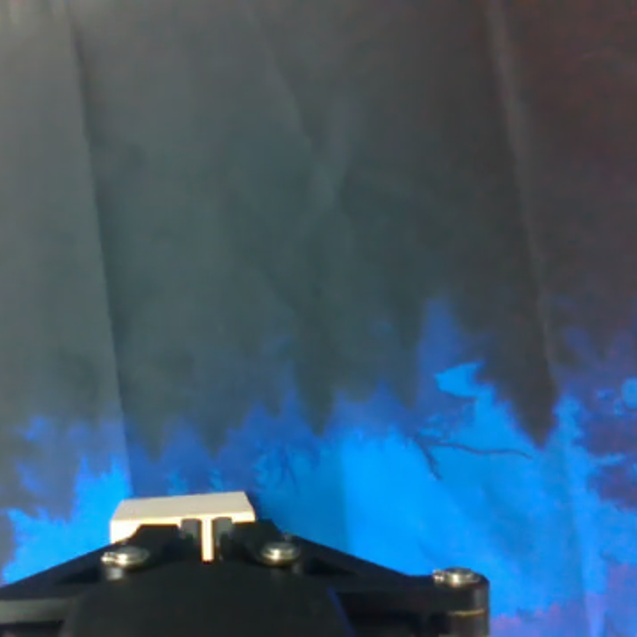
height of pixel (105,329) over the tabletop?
0 millimeters
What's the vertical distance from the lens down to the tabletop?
380 millimeters
